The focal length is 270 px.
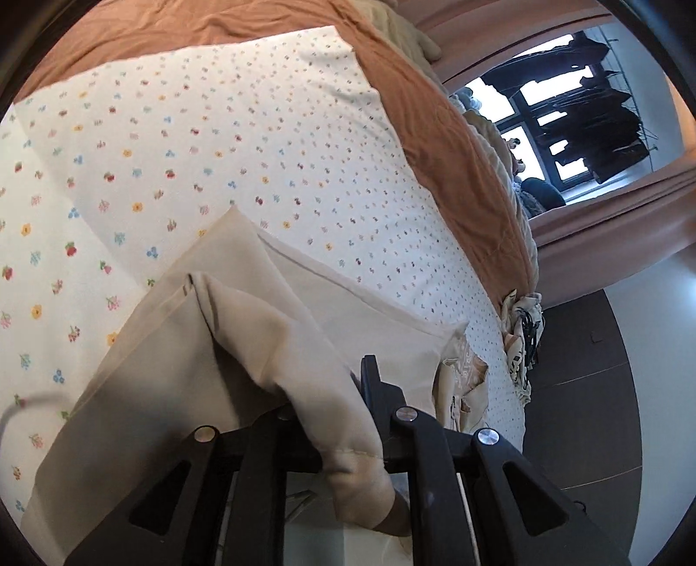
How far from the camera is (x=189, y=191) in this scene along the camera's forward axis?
144mm

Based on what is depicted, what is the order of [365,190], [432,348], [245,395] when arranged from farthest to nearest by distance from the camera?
[365,190] > [432,348] > [245,395]

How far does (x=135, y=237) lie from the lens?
0.359 feet

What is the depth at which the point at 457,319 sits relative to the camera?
405mm

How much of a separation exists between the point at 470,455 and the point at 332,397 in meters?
0.046

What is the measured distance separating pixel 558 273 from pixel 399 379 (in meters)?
1.757

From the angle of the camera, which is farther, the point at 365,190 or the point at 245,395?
the point at 365,190

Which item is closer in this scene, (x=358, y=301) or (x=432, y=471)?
(x=432, y=471)

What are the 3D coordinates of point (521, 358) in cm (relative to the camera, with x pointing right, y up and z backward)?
(48.9, -17.9, -61.5)

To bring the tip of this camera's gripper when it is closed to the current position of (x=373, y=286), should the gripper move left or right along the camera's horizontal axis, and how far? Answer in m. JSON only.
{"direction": "right", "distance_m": 0.027}

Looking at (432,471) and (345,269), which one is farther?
(345,269)

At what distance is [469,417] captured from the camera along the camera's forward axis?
313mm

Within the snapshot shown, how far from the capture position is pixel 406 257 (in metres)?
0.337

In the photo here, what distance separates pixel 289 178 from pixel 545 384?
185.9cm

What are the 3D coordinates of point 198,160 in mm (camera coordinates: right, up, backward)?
(-106, 96, -154)

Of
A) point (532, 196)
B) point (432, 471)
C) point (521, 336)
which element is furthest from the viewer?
point (532, 196)

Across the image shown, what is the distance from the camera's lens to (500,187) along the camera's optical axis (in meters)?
0.572

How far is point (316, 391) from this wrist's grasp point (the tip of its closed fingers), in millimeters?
59

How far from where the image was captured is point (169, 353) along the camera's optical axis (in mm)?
96

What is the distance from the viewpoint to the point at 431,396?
26.5 centimetres

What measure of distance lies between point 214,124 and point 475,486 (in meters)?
0.274

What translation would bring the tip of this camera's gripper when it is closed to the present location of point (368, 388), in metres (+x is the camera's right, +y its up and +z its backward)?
(0.009, -0.002, 0.033)

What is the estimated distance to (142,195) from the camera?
11.7cm

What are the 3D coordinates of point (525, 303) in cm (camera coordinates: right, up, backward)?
(60.1, -3.1, -75.1)

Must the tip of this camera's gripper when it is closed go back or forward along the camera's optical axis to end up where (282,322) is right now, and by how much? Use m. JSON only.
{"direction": "back", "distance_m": 0.042}

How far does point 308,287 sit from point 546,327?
2.030 metres

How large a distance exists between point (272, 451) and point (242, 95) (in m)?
0.304
